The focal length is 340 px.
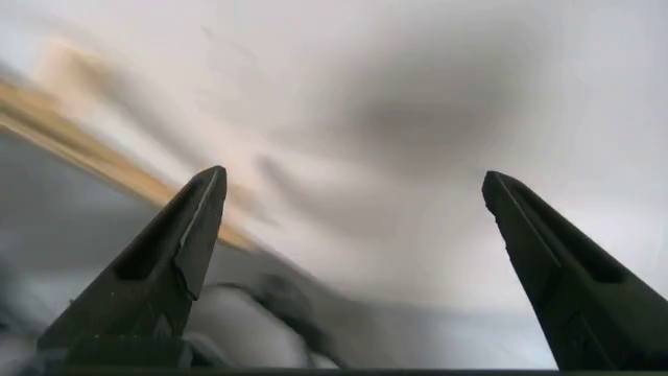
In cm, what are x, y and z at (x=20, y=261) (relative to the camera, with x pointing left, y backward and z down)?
(58.7, -63.8, 14.2)

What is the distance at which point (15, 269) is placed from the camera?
0.637 m

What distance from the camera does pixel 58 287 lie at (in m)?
0.707

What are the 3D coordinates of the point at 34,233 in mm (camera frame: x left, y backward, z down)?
(558, -635, 88)

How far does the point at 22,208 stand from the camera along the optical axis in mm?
600

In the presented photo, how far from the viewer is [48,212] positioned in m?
0.636

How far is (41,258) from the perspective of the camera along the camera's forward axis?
0.664 metres

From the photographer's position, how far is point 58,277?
2.286 ft

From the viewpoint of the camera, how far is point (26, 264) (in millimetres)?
648

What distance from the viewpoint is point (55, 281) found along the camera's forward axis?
27.36 inches

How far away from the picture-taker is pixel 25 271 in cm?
65.0
